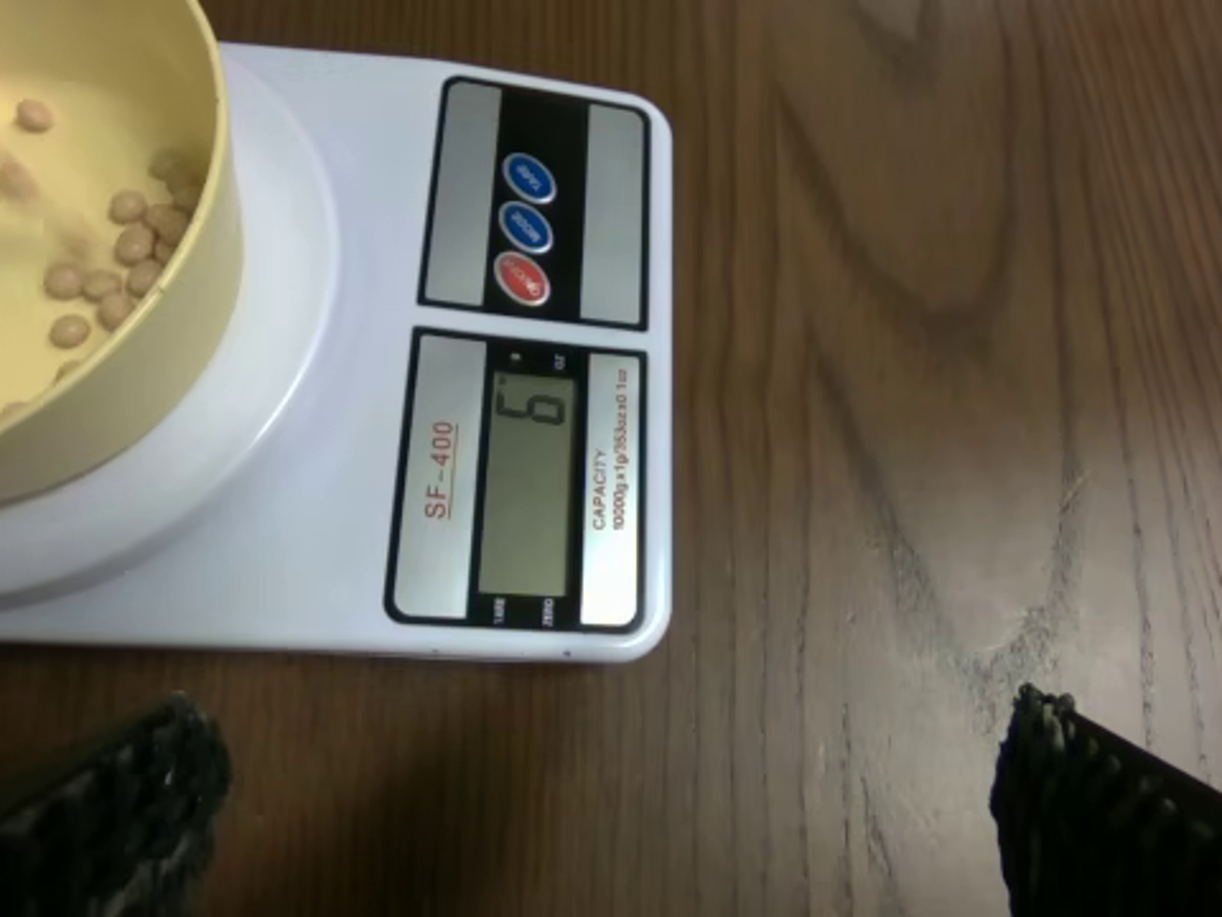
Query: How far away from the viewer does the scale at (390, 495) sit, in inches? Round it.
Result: 7in
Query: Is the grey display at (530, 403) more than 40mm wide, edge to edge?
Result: no
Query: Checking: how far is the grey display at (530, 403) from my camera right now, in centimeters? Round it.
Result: 19cm
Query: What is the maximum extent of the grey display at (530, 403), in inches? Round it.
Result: 2in
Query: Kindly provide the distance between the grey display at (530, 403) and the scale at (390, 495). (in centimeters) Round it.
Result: 4cm
